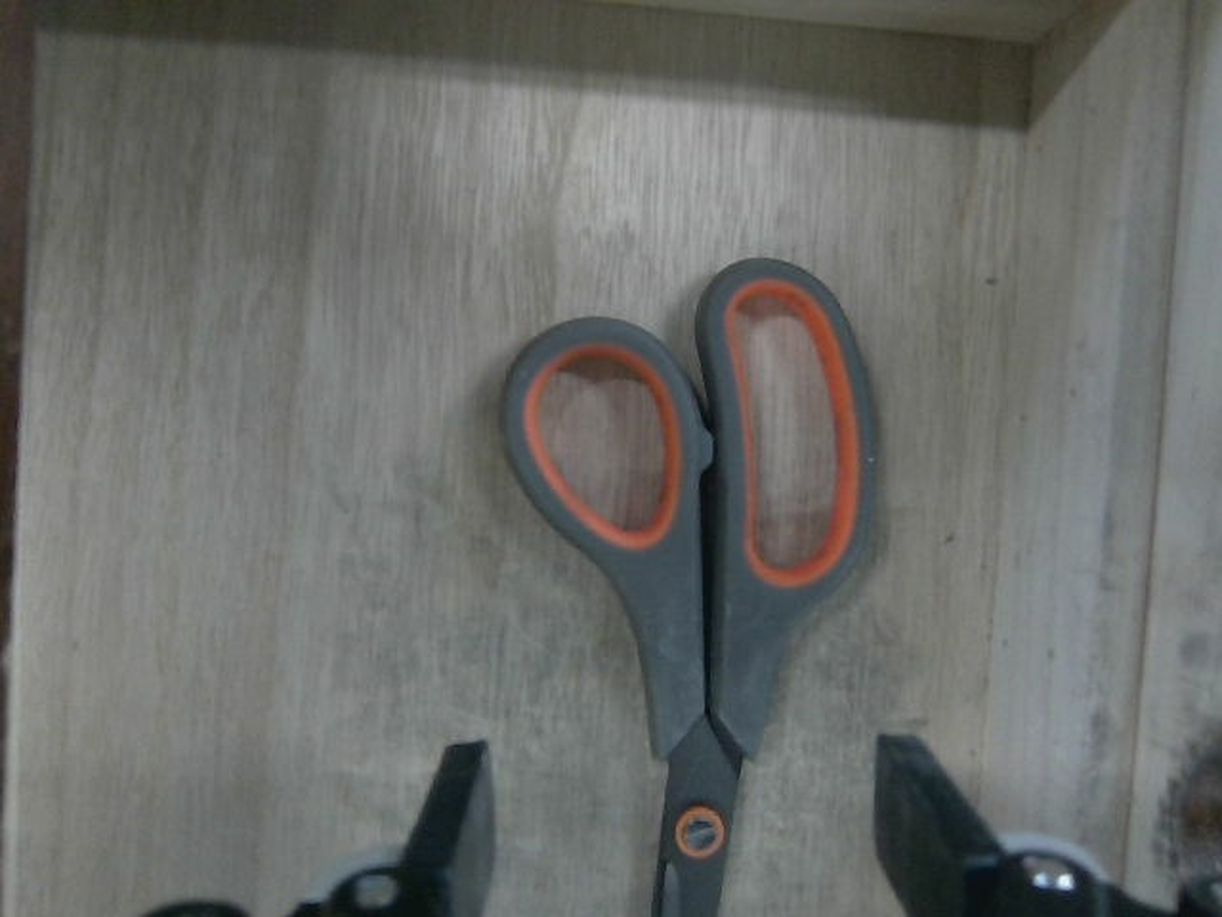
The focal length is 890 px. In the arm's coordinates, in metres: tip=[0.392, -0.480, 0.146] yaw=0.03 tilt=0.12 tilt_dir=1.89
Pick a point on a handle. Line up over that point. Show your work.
Handle: pixel (760, 597)
Going straight down, the gripper lands at: (677, 740)
Gap right in the picture ≈ 0.018 m
Gap up in the picture ≈ 0.029 m
Picture right, in the arm's axes = (cos(yaw), sin(yaw)) = (cos(0.03), sin(0.03)) = (1.000, 0.030)
Picture up, in the arm's axes = (-sin(yaw), cos(yaw)) = (-0.030, 1.000)
Move = gap right × picture right + gap up × picture up = 0.018 × (1.000, 0.030) + 0.029 × (-0.030, 1.000) = (0.017, 0.030) m
Target = tip + move = (0.392, -0.480) + (0.017, 0.030) = (0.409, -0.450) m
Distance to move = √(0.017² + 0.030²) = 0.034 m
Already lined up (within 0.02 m)? 0.034 ≥ 0.02, so no
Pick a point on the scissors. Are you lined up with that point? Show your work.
Scissors: pixel (715, 610)
Going straight down, the gripper lands at: (677, 740)
Gap right in the picture ≈ 0.009 m
Gap up in the picture ≈ 0.027 m
Picture right, in the arm's axes = (cos(yaw), sin(yaw)) = (cos(0.03), sin(0.03)) = (1.000, 0.030)
Picture up, in the arm's axes = (-sin(yaw), cos(yaw)) = (-0.030, 1.000)
Move = gap right × picture right + gap up × picture up = 0.009 × (1.000, 0.030) + 0.027 × (-0.030, 1.000) = (0.008, 0.027) m
Target = tip + move = (0.392, -0.480) + (0.008, 0.027) = (0.400, -0.453) m
Distance to move = √(0.008² + 0.027²) = 0.028 m
Lined up (within 0.02 m)? 0.028 ≥ 0.02, so no
